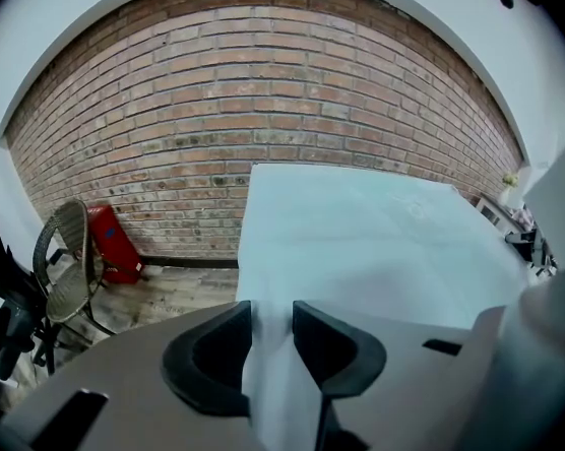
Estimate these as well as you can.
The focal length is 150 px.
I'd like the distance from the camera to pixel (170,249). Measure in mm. 822 mm
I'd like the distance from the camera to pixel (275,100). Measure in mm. 450 mm
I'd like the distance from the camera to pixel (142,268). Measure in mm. 830 mm
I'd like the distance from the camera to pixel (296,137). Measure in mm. 543 mm
